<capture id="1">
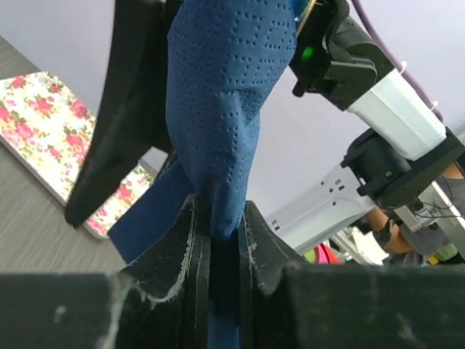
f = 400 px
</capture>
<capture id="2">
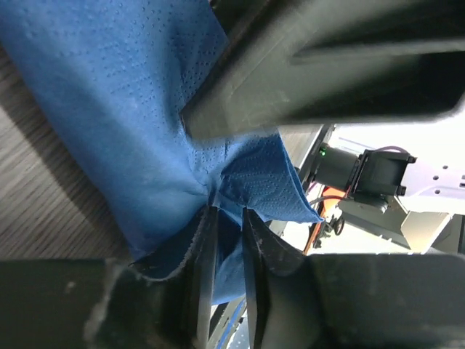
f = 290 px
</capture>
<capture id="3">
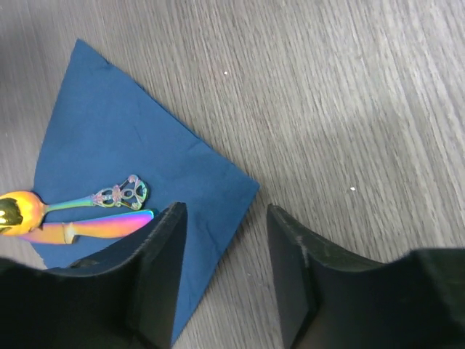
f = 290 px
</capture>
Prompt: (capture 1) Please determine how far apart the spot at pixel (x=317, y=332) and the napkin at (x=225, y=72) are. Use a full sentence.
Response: In the real scene, the spot at pixel (x=317, y=332) and the napkin at (x=225, y=72) are separated by 7.7 cm, point to point.

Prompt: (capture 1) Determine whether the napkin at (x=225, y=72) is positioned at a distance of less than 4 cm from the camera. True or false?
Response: false

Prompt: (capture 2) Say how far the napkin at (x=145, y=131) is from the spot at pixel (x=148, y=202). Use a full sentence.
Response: The distance separating the napkin at (x=145, y=131) and the spot at pixel (x=148, y=202) is roughly 2.8 cm.

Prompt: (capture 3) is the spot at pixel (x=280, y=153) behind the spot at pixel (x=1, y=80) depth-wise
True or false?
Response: false

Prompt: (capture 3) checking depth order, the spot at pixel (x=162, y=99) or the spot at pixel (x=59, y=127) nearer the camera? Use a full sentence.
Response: Of the spot at pixel (x=162, y=99) and the spot at pixel (x=59, y=127), the shallower in depth is the spot at pixel (x=162, y=99).

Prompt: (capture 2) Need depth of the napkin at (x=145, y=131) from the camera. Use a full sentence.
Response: The estimated depth of the napkin at (x=145, y=131) from the camera is 7.8 cm.

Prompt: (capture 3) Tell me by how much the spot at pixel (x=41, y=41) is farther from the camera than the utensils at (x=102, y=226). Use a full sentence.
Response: Measured from the camera, the spot at pixel (x=41, y=41) sits behind the utensils at (x=102, y=226) by 3.6 cm.

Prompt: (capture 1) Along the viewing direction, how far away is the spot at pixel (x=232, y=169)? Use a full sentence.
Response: The distance from the camera to the spot at pixel (x=232, y=169) comes out to 10.8 cm.

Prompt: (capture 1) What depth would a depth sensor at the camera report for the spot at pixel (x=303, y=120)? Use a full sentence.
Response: Looking through the camera, the spot at pixel (x=303, y=120) is about 82.7 cm away.

